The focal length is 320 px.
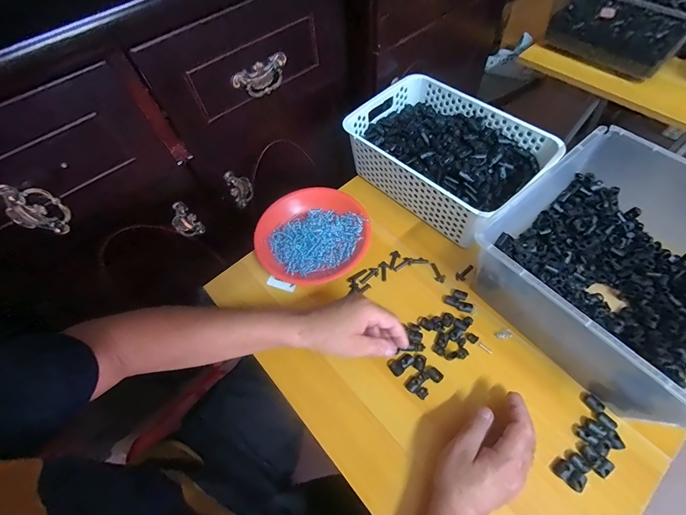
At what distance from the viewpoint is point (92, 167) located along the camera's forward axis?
1.375ft

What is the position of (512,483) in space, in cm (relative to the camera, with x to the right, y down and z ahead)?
(17.3, 23.0, 32.9)

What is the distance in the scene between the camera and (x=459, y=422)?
413 mm

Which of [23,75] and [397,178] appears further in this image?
[397,178]

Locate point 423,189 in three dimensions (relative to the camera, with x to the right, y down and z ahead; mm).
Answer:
(126, -106, 504)

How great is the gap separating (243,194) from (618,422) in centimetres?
65.5

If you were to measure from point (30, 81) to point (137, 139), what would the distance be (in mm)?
116

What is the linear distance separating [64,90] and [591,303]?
71.1 centimetres

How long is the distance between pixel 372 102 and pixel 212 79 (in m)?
0.273

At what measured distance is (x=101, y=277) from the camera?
52.0 cm

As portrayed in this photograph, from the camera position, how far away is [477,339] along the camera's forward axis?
458 mm

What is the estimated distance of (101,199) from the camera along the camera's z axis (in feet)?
1.499

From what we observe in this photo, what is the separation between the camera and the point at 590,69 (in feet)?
2.501

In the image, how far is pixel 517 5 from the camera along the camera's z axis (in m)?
1.482

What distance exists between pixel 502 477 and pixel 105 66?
0.615 meters

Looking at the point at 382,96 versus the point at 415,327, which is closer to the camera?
the point at 415,327

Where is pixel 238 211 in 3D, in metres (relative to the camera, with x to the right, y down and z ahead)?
(-0.203, -0.091, 0.633)

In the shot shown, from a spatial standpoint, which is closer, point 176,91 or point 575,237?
point 176,91

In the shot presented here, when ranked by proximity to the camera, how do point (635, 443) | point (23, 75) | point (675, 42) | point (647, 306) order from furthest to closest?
point (675, 42) > point (647, 306) > point (635, 443) > point (23, 75)

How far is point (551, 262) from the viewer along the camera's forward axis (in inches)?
18.34

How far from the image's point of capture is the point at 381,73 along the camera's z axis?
0.595 meters

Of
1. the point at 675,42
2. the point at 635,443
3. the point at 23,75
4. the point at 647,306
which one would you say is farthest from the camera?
the point at 675,42

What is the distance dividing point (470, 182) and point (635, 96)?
1.827 feet
